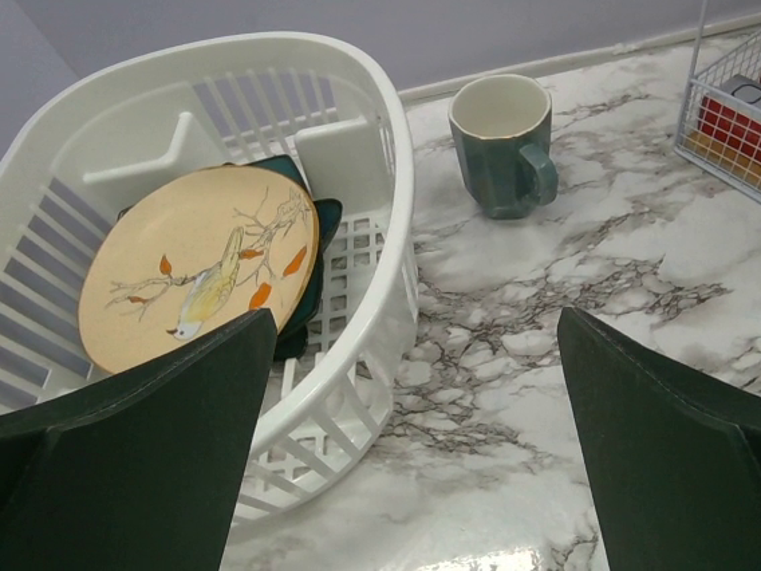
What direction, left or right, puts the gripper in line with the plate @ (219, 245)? Pretty sure it's left.
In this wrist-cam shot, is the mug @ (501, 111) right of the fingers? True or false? True
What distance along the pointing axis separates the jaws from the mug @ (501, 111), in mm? Looks like 302 millimeters.
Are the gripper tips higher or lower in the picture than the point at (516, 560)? In the picture, the gripper tips appear higher than the point at (516, 560).
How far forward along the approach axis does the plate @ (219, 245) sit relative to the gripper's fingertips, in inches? Looks like 8.3 inches.
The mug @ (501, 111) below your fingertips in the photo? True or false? False.
